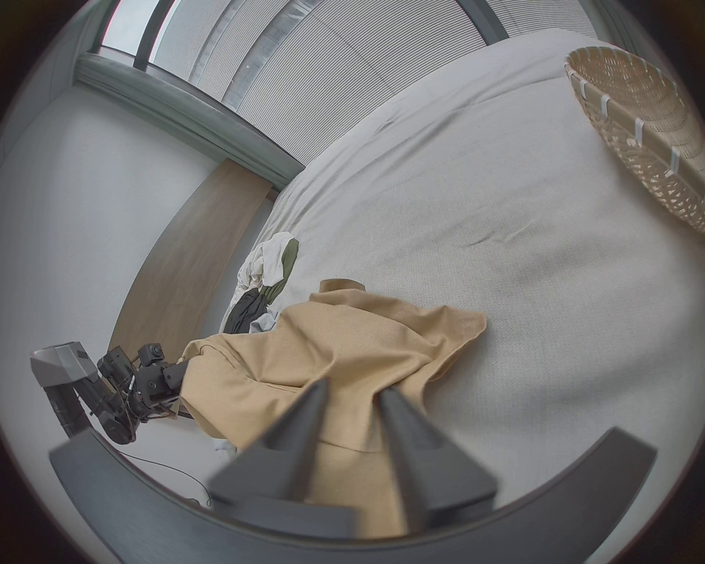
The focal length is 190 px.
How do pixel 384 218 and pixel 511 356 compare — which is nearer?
pixel 511 356

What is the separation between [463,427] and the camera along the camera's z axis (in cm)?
10.3

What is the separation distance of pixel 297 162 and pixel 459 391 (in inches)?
53.87

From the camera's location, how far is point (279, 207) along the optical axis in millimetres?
956

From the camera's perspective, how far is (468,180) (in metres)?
0.189

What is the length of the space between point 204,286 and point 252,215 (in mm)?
531

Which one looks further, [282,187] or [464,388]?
[282,187]

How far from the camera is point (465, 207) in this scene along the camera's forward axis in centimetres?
17.9

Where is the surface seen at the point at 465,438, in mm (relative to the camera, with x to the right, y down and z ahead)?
(80, 109, 97)

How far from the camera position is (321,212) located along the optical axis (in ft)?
1.524

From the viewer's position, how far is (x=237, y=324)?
1.458ft

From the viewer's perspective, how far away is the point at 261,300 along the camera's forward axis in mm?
453

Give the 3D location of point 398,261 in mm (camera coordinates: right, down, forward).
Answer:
(55, -24, 219)

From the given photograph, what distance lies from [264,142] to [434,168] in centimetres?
121.4

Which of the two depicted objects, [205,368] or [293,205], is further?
[293,205]

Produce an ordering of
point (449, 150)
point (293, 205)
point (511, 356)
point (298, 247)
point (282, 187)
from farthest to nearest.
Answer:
point (282, 187), point (293, 205), point (298, 247), point (449, 150), point (511, 356)

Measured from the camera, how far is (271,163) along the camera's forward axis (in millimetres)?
1058

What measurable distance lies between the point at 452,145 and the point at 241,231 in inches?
43.49

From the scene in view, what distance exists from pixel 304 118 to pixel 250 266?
974mm

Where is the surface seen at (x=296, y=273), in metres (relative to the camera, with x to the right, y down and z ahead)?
(-0.125, -0.022, 0.419)

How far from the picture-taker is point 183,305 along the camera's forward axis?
70.5 centimetres

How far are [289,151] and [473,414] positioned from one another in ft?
4.748

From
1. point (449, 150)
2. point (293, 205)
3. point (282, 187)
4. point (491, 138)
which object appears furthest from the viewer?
point (282, 187)
